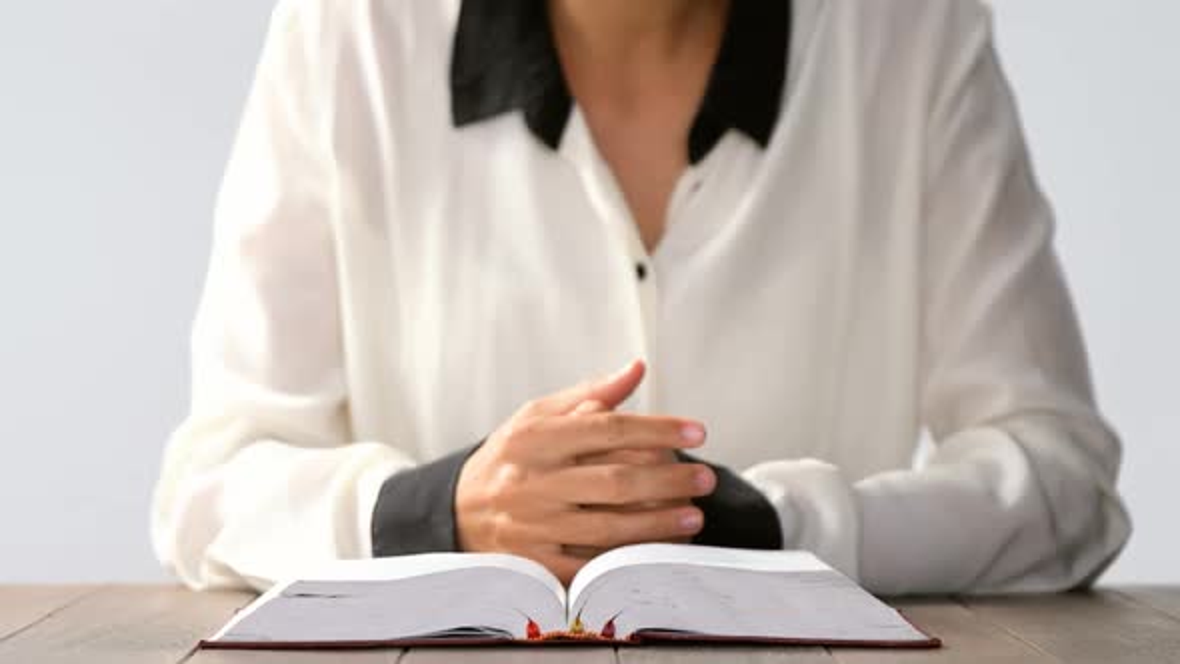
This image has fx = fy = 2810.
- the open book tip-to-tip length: 0.3 m
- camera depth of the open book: 1.3 m
